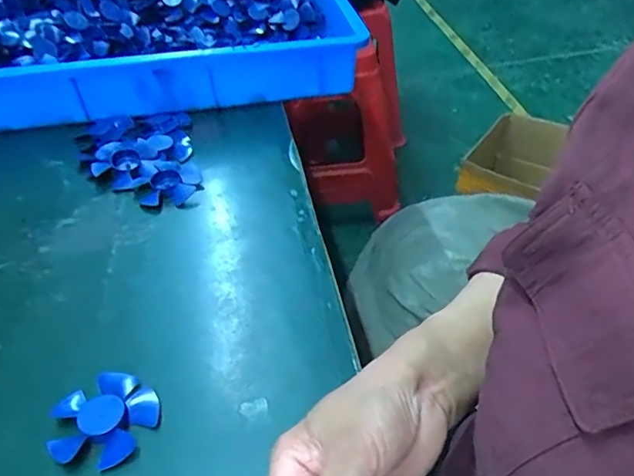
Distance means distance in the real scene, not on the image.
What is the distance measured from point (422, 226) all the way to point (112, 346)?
2.262 ft

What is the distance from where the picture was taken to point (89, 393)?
1.262 ft

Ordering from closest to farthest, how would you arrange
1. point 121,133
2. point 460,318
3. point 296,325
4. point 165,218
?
point 460,318, point 296,325, point 165,218, point 121,133

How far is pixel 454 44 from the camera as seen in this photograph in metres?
2.313

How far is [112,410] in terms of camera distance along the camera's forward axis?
0.363 meters

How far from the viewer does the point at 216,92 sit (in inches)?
27.54

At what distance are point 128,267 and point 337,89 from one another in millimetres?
368

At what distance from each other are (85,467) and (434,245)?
28.41 inches

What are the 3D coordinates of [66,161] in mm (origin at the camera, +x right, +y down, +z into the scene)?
(-294, -87, 643)

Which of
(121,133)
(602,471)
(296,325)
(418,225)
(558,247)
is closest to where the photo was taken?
(602,471)

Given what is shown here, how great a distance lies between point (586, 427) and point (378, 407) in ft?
0.321

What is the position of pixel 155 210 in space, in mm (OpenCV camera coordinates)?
(-166, -27, 553)

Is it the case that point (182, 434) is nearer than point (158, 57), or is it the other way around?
point (182, 434)

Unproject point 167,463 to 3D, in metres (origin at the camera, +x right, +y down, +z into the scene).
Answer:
(-0.100, 0.151, 0.344)

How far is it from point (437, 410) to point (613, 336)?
0.354 feet

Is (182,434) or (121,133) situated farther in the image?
(121,133)

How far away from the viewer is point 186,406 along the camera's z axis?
0.376m

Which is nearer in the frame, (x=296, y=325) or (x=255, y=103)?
(x=296, y=325)

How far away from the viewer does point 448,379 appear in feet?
0.965

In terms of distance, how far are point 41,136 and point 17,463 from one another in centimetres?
46.2

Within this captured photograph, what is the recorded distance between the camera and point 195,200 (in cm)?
56.6

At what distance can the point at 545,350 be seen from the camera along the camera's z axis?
0.222m

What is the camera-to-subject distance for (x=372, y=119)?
1.431m
